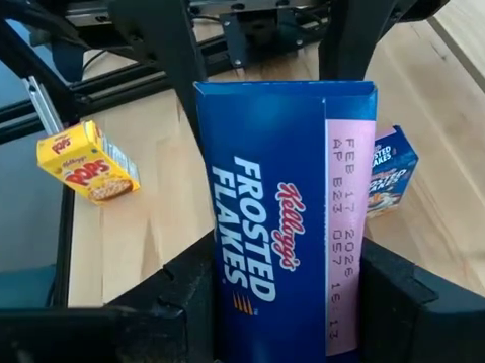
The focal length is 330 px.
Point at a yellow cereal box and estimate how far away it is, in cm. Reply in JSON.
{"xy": [79, 157], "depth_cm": 40.5}
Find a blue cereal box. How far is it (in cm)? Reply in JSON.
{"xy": [394, 155], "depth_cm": 30.3}
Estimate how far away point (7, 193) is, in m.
1.710
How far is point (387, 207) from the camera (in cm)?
38.8
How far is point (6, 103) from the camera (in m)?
2.057
